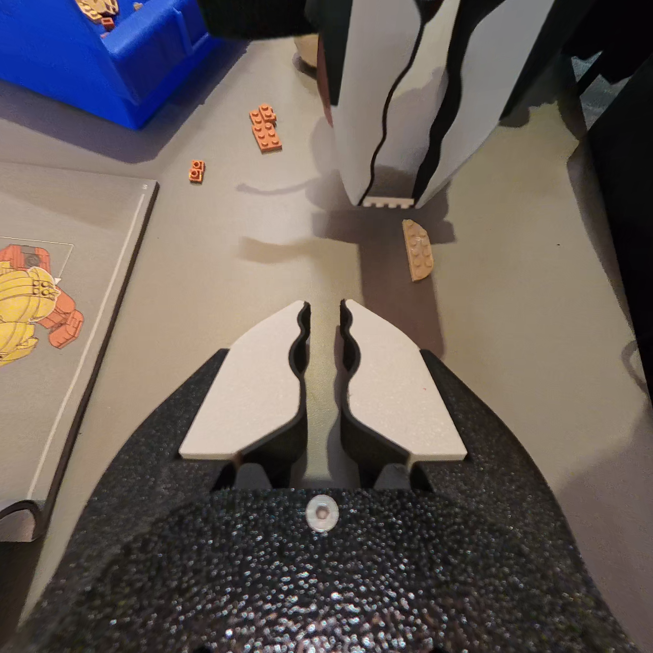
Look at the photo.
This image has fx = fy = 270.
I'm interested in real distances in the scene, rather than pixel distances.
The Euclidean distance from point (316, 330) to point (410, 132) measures 193 millimetres.
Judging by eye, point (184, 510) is 49 millimetres from the camera.
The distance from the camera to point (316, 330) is 162 millimetres.
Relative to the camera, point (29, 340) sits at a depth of 139 millimetres.
